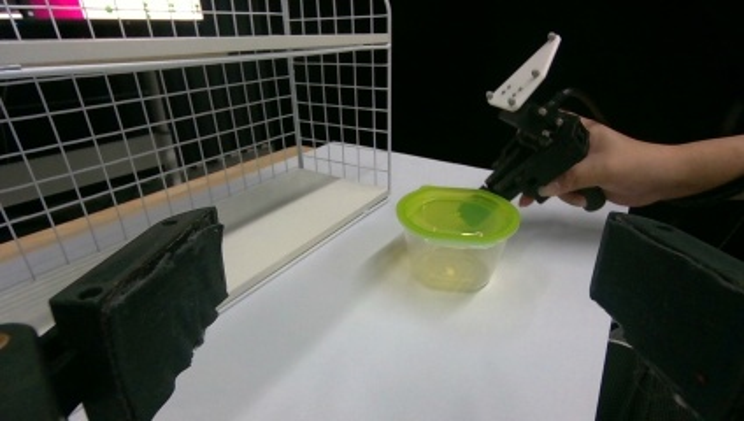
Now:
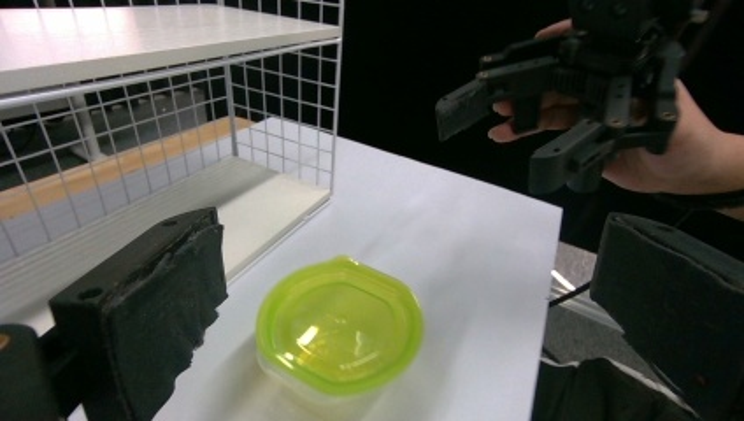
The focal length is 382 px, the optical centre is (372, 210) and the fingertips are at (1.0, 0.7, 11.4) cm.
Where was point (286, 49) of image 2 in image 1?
[341, 49]
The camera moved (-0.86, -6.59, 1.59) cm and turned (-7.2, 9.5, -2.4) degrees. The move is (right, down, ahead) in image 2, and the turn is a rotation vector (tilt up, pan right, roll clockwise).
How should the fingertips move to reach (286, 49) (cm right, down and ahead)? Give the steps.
In image 1: (341, 49)
Lens distortion: small
With the camera's turn undone = (341, 49) rotated by (7.2, -9.5, 2.4) degrees = (280, -19)
Parallax in y = -19 - 49 = -68 px
Pixels from centre = -19 - 210 = -229 px
Depth = (focal length * move down - pixels from centre * move ahead) / parallax = (382 * (-6.59) - (-229) * 1.59) / (-68) = (-2517.38 - (-364.11)) / (-68) = -2153.27 / (-68) = 31.7 cm
Right of the camera = (x - centre x) * depth / focal length = (286 - 372) * 31.7 / 382 = -7.1 cm
Down from the camera = (y - centre y) * depth / focal length = (49 - 210) * 31.7 / 382 = -13.4 cm
From the fingertips = (right, down, depth) - fingertips = (-7.1, -13.4, 31.7) - (1.0, 0.7, 11.4) = (-8.1, -14.1, 20.3) cm
Is that point where the fingertips would close? no
